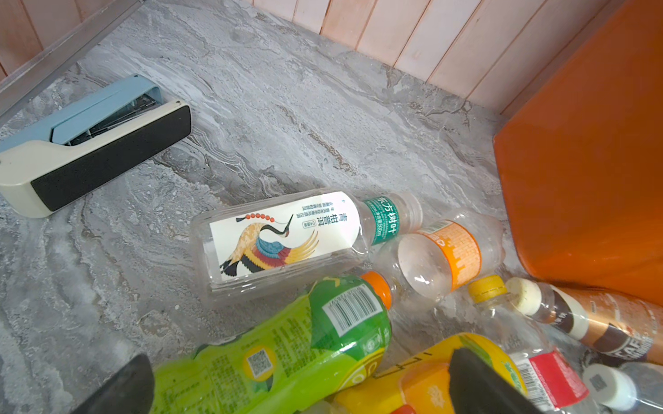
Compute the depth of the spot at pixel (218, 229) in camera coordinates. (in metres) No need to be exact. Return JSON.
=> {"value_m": 0.19}
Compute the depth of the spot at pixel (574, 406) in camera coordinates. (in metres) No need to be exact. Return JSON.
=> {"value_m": 0.24}
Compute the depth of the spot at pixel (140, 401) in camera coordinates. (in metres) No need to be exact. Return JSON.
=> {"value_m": 0.08}
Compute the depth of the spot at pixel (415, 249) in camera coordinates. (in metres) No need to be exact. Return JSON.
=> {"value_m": 0.26}
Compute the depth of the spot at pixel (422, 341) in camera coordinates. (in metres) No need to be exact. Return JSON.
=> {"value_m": 0.28}
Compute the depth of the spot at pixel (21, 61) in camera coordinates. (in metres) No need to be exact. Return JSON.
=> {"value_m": 0.31}
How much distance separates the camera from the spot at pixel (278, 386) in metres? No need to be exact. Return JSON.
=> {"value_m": 0.17}
